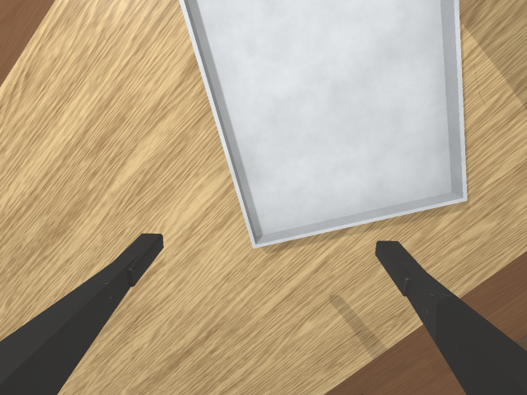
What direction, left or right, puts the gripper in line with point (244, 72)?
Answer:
left
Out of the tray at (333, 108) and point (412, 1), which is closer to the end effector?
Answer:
the tray
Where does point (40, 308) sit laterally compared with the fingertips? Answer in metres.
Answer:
left: 0.316 metres
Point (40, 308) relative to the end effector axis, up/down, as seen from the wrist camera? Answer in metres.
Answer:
down: 0.202 metres
